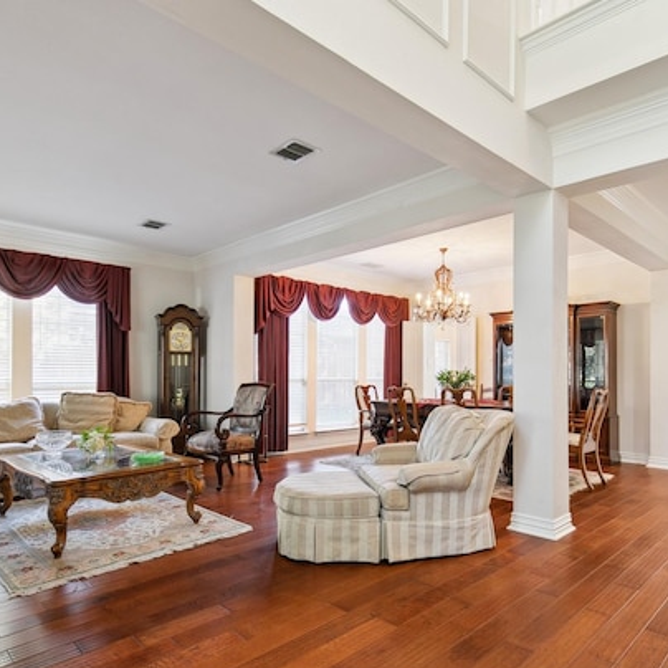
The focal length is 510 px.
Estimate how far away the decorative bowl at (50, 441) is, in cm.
366.2
